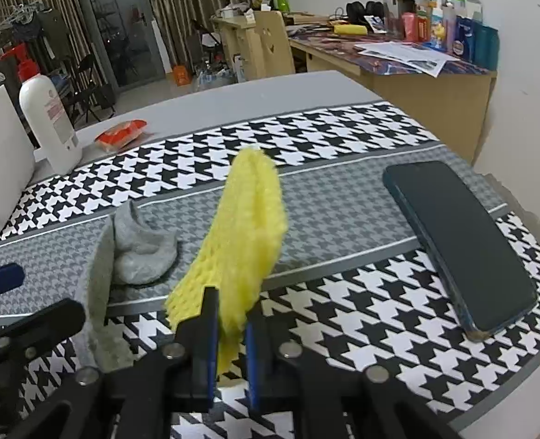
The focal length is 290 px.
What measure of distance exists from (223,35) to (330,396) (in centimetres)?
290.6

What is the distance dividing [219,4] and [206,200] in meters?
3.713

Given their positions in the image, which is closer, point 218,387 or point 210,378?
point 210,378

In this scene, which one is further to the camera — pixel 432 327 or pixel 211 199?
pixel 211 199

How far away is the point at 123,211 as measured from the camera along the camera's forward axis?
200 millimetres

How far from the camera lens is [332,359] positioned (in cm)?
14.0

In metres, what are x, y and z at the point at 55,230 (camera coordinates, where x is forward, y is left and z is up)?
(0.236, 0.222, -0.012)

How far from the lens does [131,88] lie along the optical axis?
10.888 feet

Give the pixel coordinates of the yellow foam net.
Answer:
(244,230)

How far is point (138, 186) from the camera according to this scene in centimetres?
27.0

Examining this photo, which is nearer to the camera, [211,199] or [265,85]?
[211,199]

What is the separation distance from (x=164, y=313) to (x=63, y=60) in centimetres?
383.1

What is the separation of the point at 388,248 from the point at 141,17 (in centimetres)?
402.4

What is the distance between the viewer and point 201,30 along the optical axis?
2508 mm

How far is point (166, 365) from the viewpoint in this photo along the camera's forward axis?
0.070 m

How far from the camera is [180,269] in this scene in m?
0.192

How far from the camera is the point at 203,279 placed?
0.142 meters

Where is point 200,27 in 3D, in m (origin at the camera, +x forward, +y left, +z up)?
(2.483, 0.664, 2.065)

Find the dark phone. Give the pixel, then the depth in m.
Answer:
[457, 240], 0.171 m
